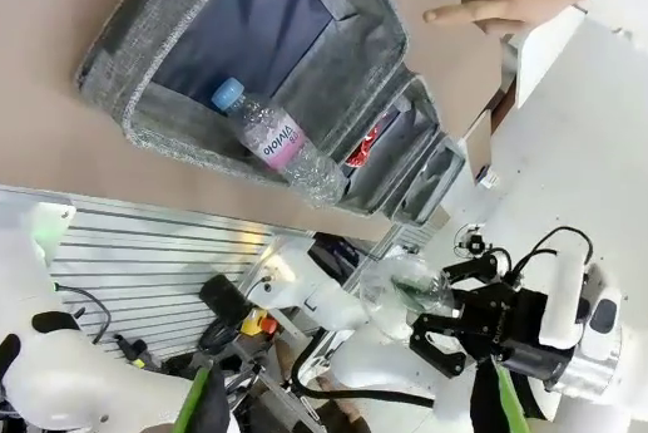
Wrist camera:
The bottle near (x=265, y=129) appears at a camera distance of 418 millimeters.
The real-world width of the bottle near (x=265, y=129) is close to 48 millimeters.
